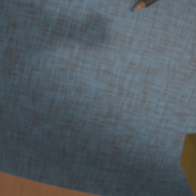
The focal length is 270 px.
Tell which is farther away: the spot at (34,123) or the spot at (56,9).
the spot at (34,123)
what depth is the spot at (158,83) at
32.4 cm
Check: the spot at (29,101) nearer than 55 cm to camera?
yes
Judging from the image, how far is the spot at (158,83) from the spot at (29,101)?
16.1 cm
